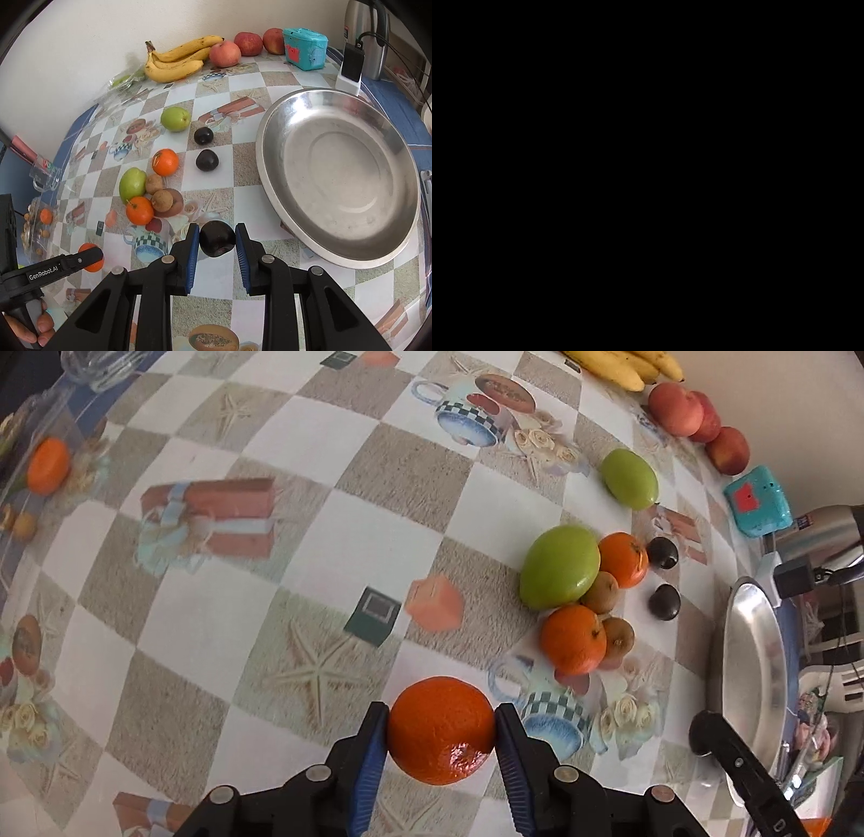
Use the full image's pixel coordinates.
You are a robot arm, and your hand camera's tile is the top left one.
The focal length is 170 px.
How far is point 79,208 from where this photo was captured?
0.851 feet

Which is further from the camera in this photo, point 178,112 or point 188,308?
point 178,112

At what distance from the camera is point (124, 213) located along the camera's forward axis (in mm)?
215

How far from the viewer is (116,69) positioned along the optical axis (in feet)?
1.32

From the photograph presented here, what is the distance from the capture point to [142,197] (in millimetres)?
189

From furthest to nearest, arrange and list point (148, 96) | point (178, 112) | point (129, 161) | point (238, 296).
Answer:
point (148, 96) → point (129, 161) → point (178, 112) → point (238, 296)

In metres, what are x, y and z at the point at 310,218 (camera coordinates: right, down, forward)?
(0.096, 0.033, 0.146)

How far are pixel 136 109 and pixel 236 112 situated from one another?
247 mm

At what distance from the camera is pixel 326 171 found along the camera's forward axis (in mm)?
161

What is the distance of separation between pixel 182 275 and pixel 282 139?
181 mm

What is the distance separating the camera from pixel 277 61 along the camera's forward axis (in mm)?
279

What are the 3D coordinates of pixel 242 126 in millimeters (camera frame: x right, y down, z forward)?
(38, -83, 220)

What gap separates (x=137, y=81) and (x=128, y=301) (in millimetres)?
508

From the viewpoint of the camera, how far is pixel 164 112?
0.23 meters

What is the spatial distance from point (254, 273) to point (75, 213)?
36.7cm

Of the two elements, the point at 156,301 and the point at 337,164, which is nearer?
the point at 156,301

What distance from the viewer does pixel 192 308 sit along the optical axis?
0.14 meters
